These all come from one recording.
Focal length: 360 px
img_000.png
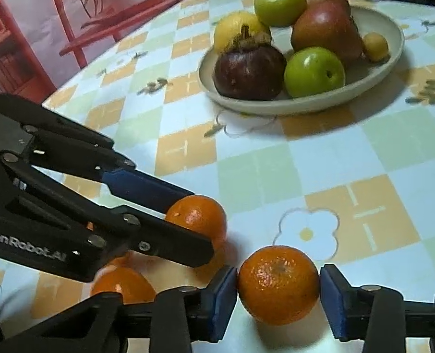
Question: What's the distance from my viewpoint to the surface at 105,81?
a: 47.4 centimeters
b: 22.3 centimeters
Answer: a

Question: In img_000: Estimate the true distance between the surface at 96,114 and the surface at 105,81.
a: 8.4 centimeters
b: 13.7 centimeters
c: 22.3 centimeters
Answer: a

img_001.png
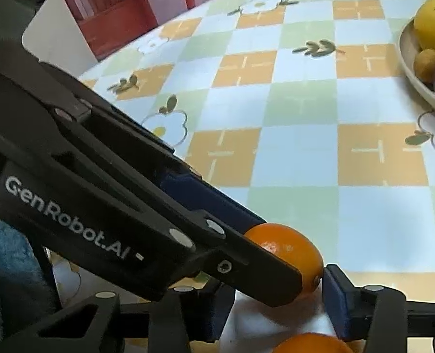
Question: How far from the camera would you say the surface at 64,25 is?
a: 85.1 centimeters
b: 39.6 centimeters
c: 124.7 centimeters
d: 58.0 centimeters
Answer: a

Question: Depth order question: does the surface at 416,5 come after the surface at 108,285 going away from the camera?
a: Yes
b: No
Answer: a

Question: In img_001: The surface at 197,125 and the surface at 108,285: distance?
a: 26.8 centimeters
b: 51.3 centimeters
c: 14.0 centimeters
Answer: c

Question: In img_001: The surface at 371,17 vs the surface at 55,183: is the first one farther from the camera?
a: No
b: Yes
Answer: b

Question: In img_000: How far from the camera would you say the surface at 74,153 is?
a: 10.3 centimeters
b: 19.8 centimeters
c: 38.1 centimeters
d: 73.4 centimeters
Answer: b

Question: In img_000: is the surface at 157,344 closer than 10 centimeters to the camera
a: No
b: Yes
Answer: b

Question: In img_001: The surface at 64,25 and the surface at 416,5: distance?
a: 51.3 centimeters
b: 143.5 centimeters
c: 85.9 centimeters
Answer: c

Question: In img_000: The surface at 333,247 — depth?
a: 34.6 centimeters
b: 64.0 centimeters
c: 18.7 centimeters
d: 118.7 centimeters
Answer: c

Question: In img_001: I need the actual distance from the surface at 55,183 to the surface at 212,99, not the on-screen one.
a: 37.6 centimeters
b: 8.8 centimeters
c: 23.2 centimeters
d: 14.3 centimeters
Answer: c

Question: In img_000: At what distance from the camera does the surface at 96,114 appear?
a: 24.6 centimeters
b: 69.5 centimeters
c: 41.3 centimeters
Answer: c

